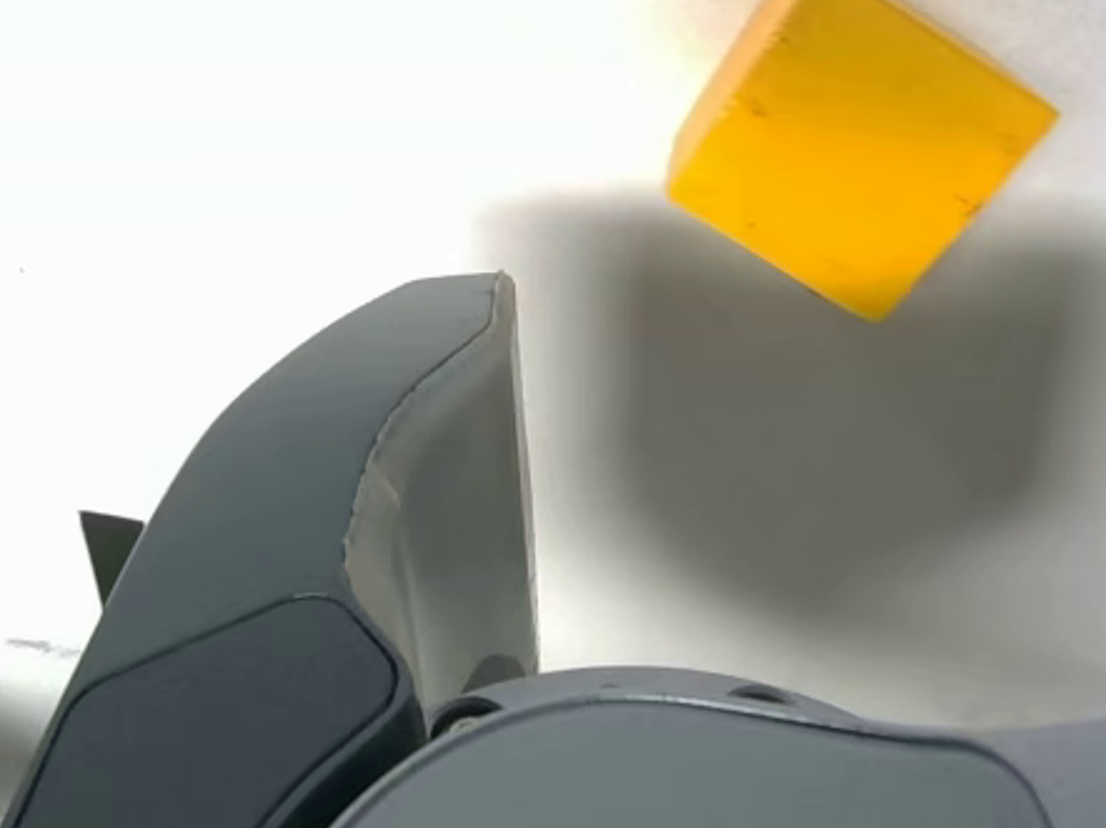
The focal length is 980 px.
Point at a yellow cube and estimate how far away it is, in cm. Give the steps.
Position in the image: (859, 128)
Opposite edges: (772, 261), (931, 25)
Span in pixels = √((931 - 772)² + (261 - 25)²) = 285 px
Actual span ≈ 4.0 cm
Depth = focal length × actual span / span in pixels = 980 × 4.0 / 285 = 13.8 cm
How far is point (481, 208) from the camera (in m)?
0.20
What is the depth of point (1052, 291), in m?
0.19
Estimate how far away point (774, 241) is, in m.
0.15
